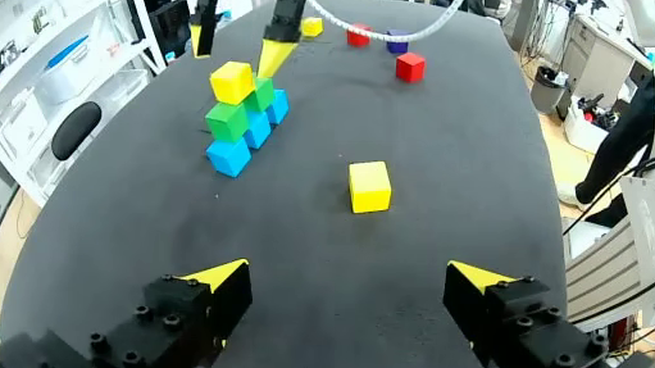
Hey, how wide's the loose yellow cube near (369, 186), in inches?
1.3 inches

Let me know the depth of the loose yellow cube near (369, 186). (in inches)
Looks like 8.3 inches.

